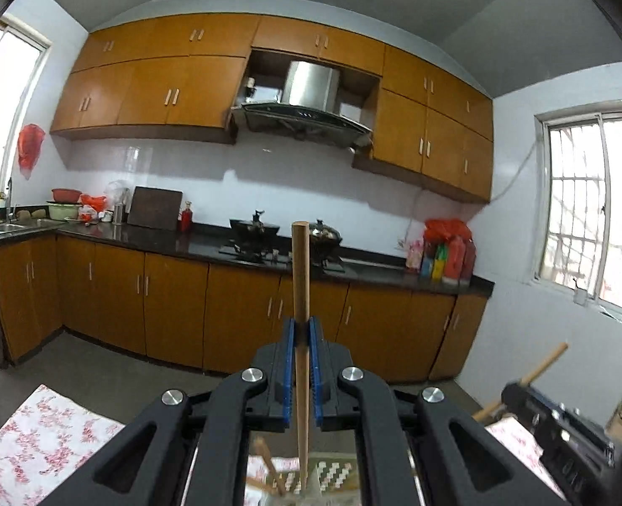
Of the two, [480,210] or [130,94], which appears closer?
[130,94]

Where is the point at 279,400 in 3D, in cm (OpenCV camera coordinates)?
(-0.9, 4.3, 6.7)

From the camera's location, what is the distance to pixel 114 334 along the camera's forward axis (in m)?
1.202

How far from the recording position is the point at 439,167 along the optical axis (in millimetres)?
1578

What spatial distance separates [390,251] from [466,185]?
80.9cm

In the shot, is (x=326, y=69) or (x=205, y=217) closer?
(x=326, y=69)

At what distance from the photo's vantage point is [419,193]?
1.967 meters

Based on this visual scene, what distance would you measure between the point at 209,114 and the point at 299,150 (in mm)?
708

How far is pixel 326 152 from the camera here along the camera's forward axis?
71.08 inches

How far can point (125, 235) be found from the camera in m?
1.253

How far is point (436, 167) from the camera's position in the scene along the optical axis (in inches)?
61.94

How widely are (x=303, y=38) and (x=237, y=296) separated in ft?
5.530

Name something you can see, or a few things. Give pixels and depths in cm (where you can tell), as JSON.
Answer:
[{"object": "kitchen counter", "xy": [156, 238], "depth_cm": 135.3}, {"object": "perforated utensil holder", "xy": [328, 482]}, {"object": "wooden chopstick", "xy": [301, 280], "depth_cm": 10.7}]

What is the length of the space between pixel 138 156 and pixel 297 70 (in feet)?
4.342

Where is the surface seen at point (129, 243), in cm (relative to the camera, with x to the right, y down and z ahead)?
(-98.1, -5.7, 115.2)

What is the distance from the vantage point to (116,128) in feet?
4.139

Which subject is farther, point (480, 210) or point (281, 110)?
point (480, 210)

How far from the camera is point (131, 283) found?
117.3cm
